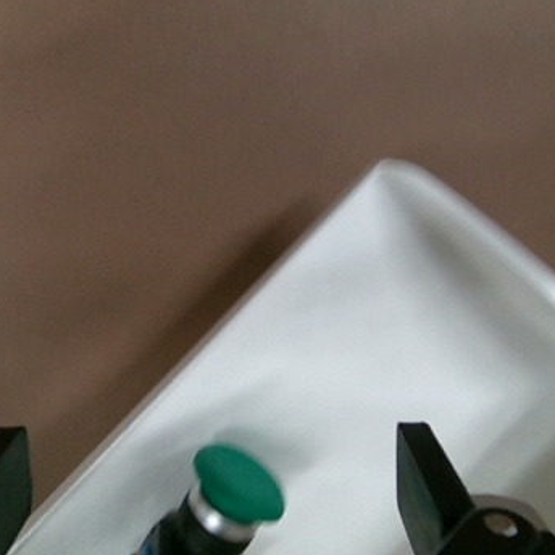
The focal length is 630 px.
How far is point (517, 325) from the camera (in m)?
0.259
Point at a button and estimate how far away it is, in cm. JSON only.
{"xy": [229, 505], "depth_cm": 21.9}
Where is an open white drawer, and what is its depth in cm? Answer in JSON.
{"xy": [442, 302], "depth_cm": 25.8}
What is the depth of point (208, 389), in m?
0.244
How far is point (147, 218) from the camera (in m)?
0.319
